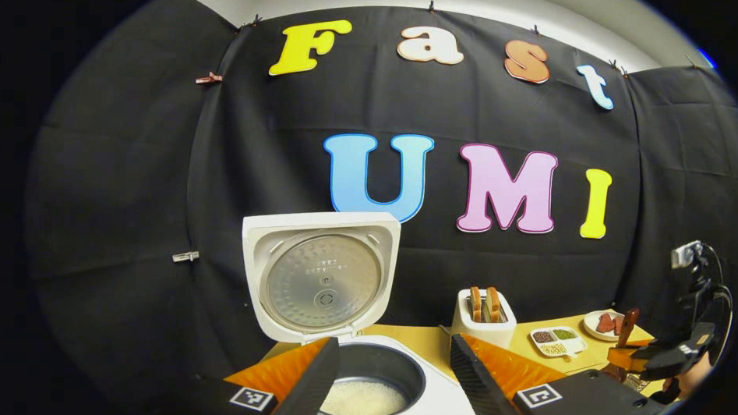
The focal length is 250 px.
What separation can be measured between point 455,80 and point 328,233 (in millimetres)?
713

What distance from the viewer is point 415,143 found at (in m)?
0.713

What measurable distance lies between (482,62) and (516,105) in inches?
8.49

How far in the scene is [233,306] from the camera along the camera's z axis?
75.3 centimetres

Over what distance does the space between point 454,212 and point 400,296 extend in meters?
0.337

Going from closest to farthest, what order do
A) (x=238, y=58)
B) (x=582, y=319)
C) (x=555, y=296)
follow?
(x=582, y=319) < (x=555, y=296) < (x=238, y=58)

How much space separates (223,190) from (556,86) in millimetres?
1300

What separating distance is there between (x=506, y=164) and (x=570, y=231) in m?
0.367

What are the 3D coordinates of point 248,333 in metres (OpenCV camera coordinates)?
(-0.469, 0.526, 0.753)

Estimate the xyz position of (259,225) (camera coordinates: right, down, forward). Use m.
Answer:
(-0.138, 0.024, 0.290)

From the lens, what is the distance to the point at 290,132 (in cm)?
74.8

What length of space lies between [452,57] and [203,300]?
131.6cm

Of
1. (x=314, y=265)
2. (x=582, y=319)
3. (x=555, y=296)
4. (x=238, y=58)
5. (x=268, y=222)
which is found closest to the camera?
(x=268, y=222)

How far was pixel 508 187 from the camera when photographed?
0.683m

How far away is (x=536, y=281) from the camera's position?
676mm

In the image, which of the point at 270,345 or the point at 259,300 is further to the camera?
the point at 270,345

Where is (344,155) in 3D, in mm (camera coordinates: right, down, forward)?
(-76, -178, 734)

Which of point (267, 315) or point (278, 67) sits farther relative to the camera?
point (278, 67)

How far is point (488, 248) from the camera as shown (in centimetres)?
69.6

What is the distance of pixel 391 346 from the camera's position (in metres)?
0.382

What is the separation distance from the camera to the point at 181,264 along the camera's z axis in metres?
0.645

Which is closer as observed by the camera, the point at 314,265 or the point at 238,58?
the point at 314,265

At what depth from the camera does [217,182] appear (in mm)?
760
